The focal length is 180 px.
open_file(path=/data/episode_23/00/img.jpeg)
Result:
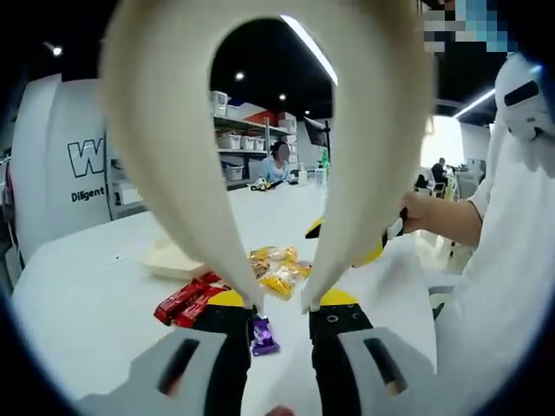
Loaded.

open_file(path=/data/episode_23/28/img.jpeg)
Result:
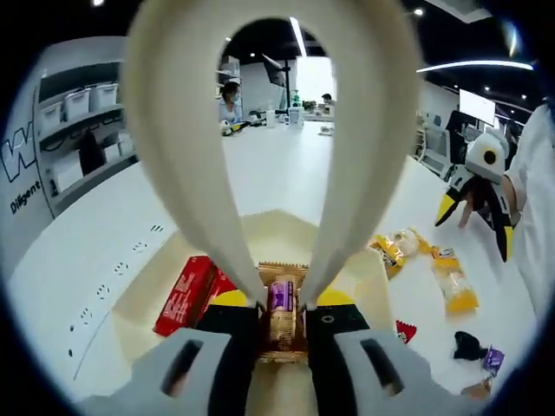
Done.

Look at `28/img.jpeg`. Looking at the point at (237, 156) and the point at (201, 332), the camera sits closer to the point at (201, 332).
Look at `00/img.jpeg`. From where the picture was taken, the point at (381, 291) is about 20.9 cm away.
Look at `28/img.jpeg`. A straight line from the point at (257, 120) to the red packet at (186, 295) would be 132.4 cm long.
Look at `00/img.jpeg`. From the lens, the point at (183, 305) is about 18.6 cm away.
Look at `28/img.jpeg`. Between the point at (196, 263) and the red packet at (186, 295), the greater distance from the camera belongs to the point at (196, 263).
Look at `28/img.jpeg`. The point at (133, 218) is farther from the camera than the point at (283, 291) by 13.3 cm.
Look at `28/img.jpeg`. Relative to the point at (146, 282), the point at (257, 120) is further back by 111.9 cm.
